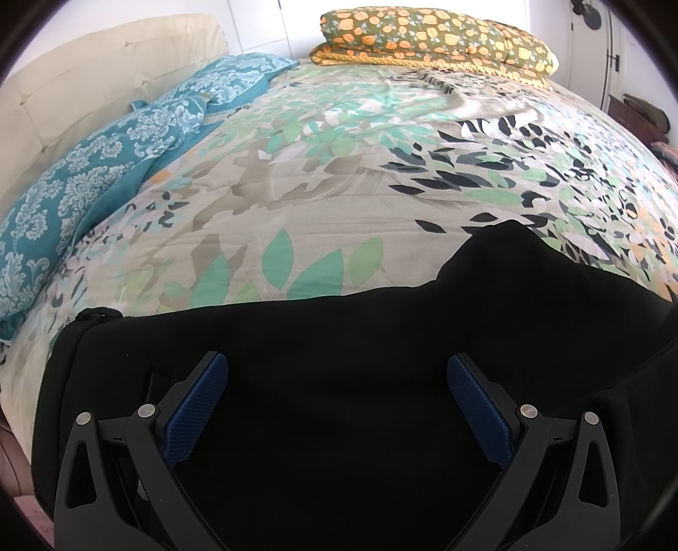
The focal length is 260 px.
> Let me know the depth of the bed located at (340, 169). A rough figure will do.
10 inches
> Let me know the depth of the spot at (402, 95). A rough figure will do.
16 inches
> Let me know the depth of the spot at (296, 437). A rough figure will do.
4 inches
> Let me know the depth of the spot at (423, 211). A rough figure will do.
8 inches
